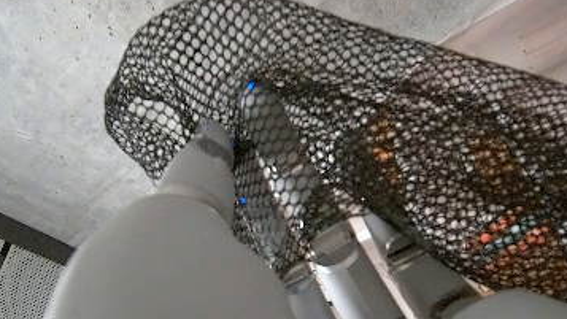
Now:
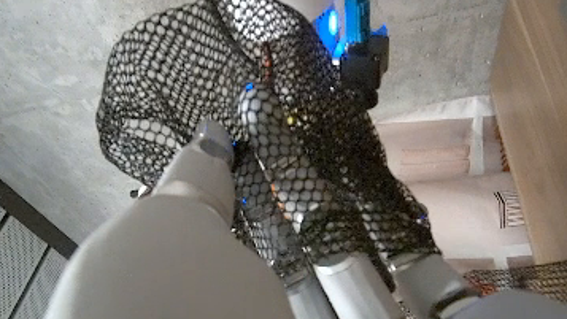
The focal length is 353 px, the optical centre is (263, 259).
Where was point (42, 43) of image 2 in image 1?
[98, 118]
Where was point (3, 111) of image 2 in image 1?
[88, 198]
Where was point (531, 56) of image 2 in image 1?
out of view
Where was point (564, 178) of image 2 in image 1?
out of view
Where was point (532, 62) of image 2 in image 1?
out of view
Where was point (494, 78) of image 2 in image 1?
out of view
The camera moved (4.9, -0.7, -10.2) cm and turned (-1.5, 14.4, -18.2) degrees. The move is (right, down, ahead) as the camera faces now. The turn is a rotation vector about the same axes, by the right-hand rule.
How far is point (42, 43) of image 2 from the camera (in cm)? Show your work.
Same point in image 1: (98, 118)
Lens distortion: small, but non-square pixels can throw off triangulation
Depth ~ 83.0 cm
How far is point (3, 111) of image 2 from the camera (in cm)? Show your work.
Same point in image 1: (88, 198)
Lens distortion: small, but non-square pixels can throw off triangulation
Depth ~ 102.5 cm
